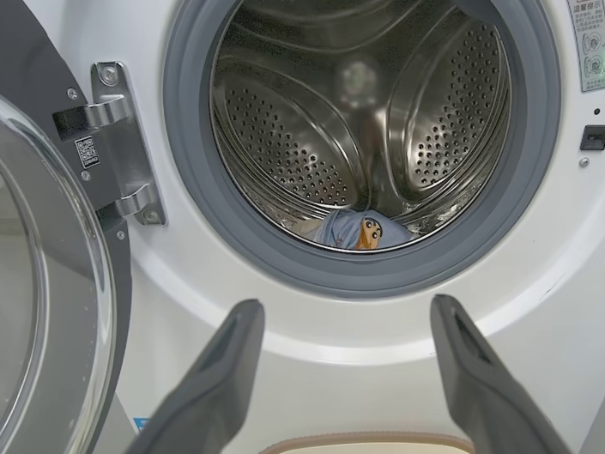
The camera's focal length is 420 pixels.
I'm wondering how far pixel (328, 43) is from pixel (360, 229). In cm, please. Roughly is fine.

Roughly 28 cm

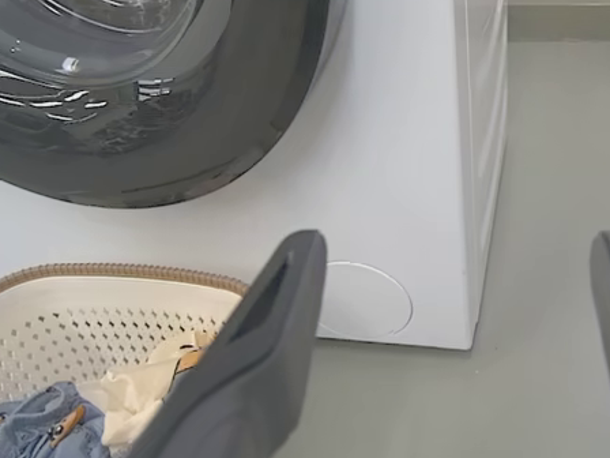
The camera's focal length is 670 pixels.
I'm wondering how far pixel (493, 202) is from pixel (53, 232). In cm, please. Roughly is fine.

Roughly 44 cm

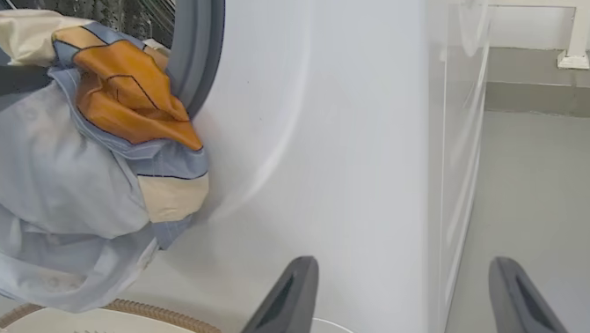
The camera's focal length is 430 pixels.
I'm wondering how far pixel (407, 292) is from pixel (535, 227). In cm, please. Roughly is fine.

Roughly 40 cm

